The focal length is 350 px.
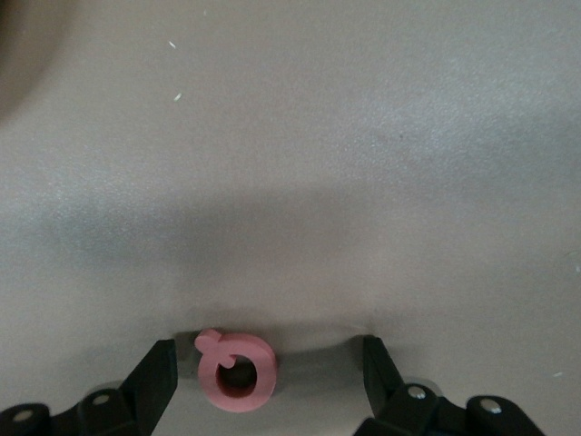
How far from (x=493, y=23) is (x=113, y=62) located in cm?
15.1

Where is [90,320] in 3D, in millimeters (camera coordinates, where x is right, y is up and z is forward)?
(-89, -44, 153)

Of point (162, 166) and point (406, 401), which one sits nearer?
point (406, 401)

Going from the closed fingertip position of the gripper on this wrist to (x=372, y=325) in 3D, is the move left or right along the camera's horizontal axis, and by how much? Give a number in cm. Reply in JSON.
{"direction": "right", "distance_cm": 4.5}

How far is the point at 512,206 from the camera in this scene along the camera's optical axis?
14.1 cm

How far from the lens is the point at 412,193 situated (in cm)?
14.2

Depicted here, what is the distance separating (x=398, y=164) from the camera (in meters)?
0.141

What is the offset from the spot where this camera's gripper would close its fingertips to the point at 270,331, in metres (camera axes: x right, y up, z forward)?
(0.002, 0.012, -0.014)

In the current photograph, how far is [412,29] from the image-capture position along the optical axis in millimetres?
136

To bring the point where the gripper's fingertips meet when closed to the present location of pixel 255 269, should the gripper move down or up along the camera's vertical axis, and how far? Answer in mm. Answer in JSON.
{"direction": "up", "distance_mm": 39}

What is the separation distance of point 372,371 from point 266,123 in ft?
0.341

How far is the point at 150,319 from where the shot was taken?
15.2 cm

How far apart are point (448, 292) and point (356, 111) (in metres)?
0.083

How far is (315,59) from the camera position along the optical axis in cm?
13.8

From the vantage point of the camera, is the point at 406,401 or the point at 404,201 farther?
the point at 404,201

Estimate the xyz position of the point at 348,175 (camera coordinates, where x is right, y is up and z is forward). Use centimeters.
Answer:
(2.2, 1.8, 14.2)

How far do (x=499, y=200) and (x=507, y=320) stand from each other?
0.165 ft

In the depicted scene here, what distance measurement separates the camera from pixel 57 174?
14.7 centimetres

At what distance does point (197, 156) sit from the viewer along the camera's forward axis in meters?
0.144

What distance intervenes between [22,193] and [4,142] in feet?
0.074

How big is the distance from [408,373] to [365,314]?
0.032 m

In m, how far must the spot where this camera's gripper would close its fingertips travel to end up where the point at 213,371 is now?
0.028

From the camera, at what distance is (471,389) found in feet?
0.488

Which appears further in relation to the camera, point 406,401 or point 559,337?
point 559,337

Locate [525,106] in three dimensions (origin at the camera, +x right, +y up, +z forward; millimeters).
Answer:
(91, 44, 137)
